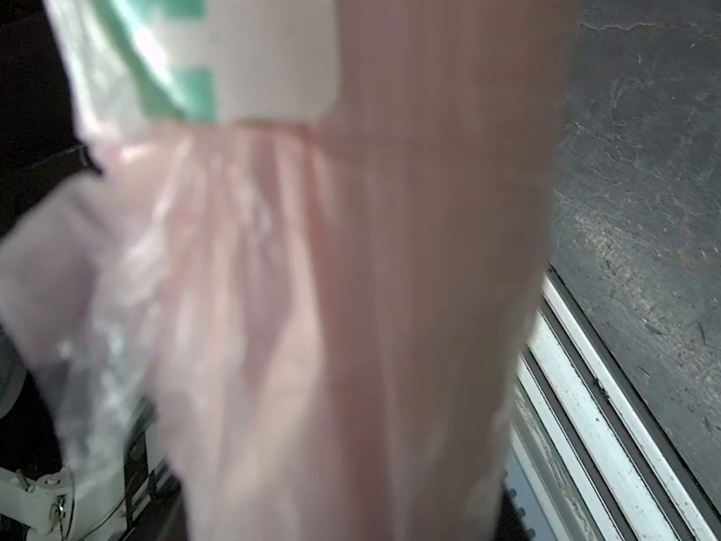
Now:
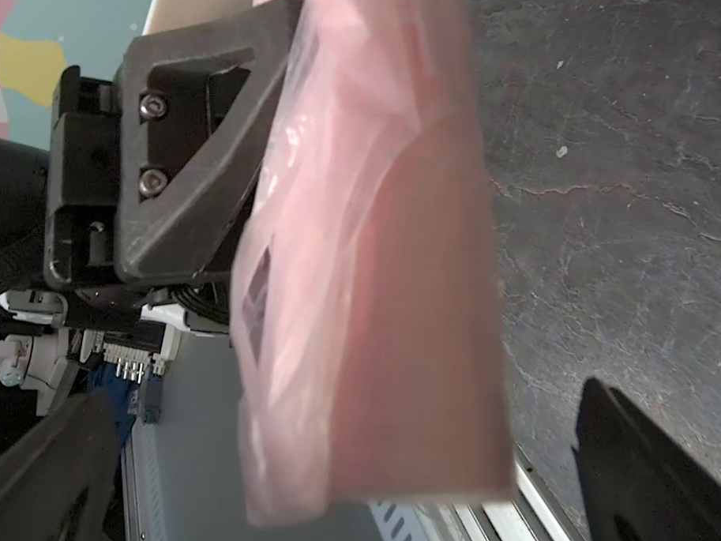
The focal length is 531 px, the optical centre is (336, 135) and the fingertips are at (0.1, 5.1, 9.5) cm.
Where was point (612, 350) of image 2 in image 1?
[648, 176]
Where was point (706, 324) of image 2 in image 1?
out of view
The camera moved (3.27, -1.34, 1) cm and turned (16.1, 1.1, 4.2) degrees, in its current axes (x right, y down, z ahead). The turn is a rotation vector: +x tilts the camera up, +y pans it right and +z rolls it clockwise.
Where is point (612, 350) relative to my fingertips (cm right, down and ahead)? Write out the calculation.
Same point in image 1: (648, 176)
Lens distortion: small
Without the rotation = (648, 176) rotated by (-16.1, -1.1, -4.2) degrees = (660, 308)
Shift in x = 660 - 612 = 48 px
Pixels from centre = 660 - 336 = 324 px
Depth = (focal length × move right - pixels from centre × move ahead) / shift = (531 × 3.27 - 324 × 1) / 48 = (1736.37 - 324) / 48 = 1412.37 / 48 = 29.4 cm
Right of the camera ≈ 15.3 cm
Down from the camera ≈ 11.1 cm
From the fingertips = (right, down, depth) - fingertips = (15.3, 11.1, 29.4) - (0.1, 5.1, 9.5) = (15.2, 6.0, 19.9) cm
Would closing now pinch that exact spot? no
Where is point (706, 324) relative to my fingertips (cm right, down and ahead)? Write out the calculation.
Same point in image 1: out of view, so can't triangulate
Estimated depth ≈ 26.1 cm
Right of the camera ≈ 18.2 cm
Down from the camera ≈ 8.7 cm
From the fingertips = (right, down, depth) - fingertips = (18.2, 8.7, 26.1) - (0.1, 5.1, 9.5) = (18.1, 3.6, 16.6) cm
Would closing now pinch that exact spot? no
